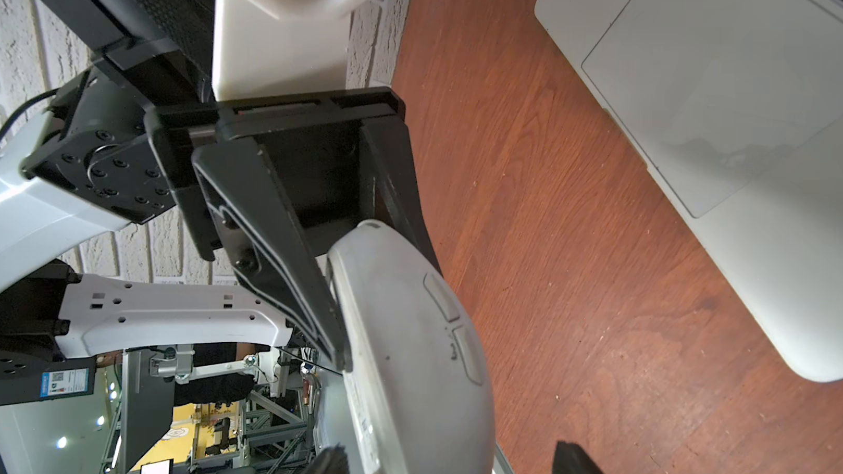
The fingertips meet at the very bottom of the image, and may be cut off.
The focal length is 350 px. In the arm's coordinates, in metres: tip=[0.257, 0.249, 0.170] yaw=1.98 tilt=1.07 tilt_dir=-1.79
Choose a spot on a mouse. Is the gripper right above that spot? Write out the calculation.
Mouse: pixel (412, 365)
Going straight down, the gripper lands at: (454, 467)
Offset right in the image ~ -0.001 m
Offset up in the image ~ 0.027 m
Image right, in the arm's axes = (cos(yaw), sin(yaw)) = (cos(1.98), sin(1.98)) = (-0.398, 0.917)
Image up, in the arm's axes = (-sin(yaw), cos(yaw)) = (-0.917, -0.398)
Move = offset right * image right + offset up * image up = -0.001 * (-0.398, 0.917) + 0.027 * (-0.917, -0.398) = (-0.024, -0.012) m
Goal = tip + move = (0.257, 0.249) + (-0.024, -0.012) = (0.233, 0.237) m
Distance to move = sqrt((-0.024)**2 + (-0.012)**2) = 0.027 m
Lined up (within 0.02 m)? 0.027 >= 0.02, so no
